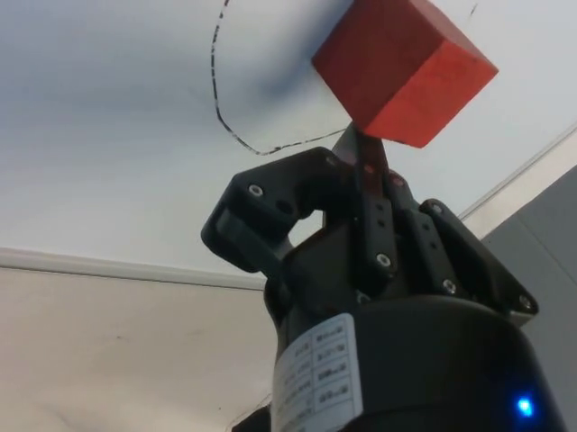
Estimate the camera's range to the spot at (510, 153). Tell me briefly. Estimated at 464 millimetres.
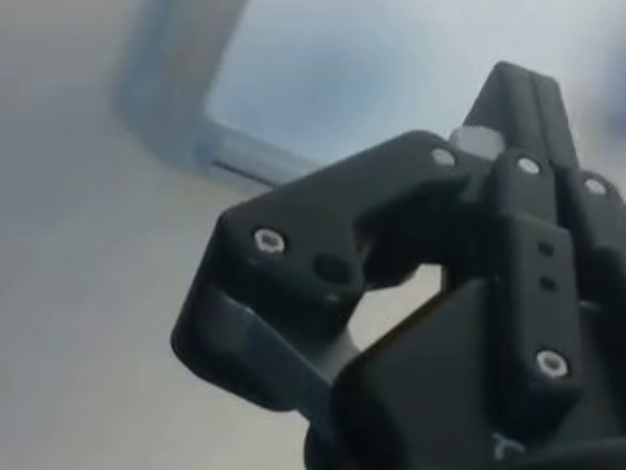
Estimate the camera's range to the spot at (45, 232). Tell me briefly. Estimated at 347 millimetres.
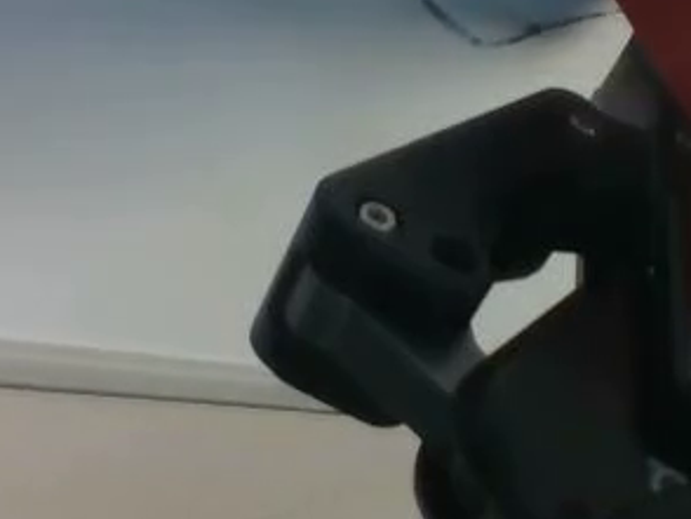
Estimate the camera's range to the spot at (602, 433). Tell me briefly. Estimated at 139 millimetres.
